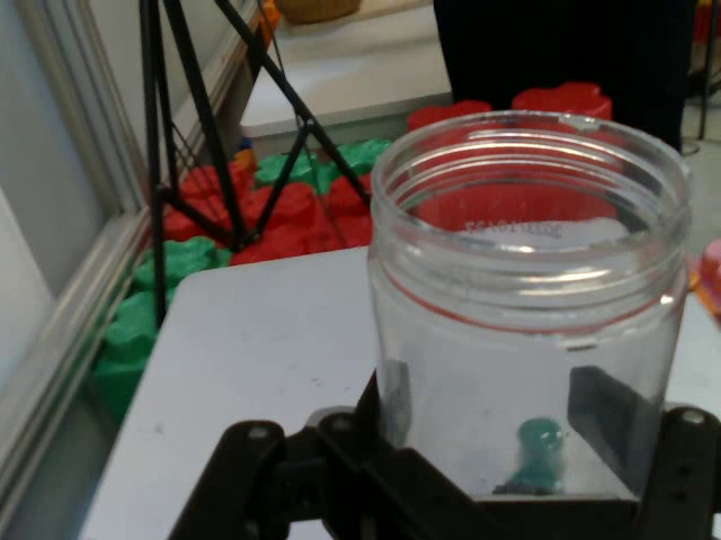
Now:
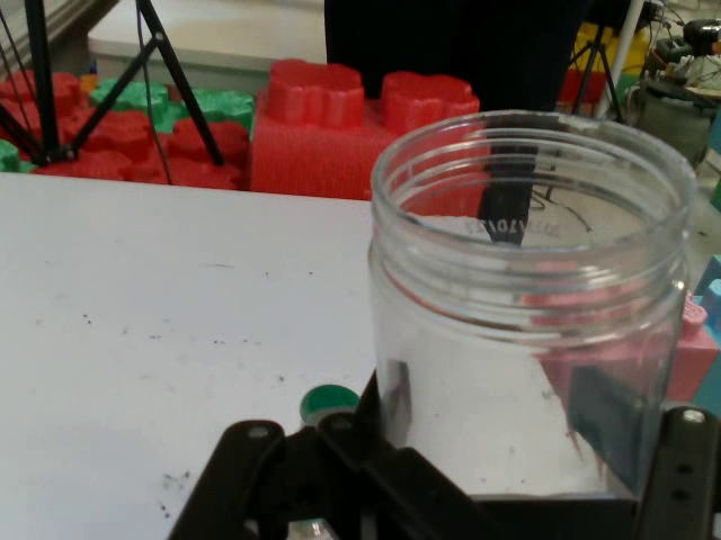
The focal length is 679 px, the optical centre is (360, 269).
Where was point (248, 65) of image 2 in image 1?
[379, 113]
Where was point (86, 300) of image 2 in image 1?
[311, 366]
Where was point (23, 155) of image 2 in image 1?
[219, 245]
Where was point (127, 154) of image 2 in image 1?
[299, 224]
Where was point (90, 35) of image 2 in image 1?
[242, 123]
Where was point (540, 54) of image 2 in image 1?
[660, 40]
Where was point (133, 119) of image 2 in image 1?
[297, 190]
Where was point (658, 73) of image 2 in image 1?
out of view
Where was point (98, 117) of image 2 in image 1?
[275, 197]
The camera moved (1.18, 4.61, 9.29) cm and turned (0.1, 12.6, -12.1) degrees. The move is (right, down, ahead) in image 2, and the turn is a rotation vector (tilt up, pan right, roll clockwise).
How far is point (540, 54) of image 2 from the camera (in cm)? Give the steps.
Match in image 1: (660, 40)
Lens distortion: small
Without the rotation = (660, 40) rotated by (-0.1, -12.6, 12.1) degrees = (533, 106)
Shift in y = 106 − 54 = 52 px
Pixels from centre = 106 − 269 = -163 px
Depth = (focal length × move down − pixels from centre × move ahead) ÷ shift = (679 × 4.61 − (-163) × 9.29) ÷ 52 = (3130.19 − (-1514.27)) ÷ 52 = 4644.46 ÷ 52 = 89.3 cm
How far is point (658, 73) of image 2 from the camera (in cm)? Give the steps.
Match in image 1: out of view, so can't triangulate
Depth ≈ 267.2 cm
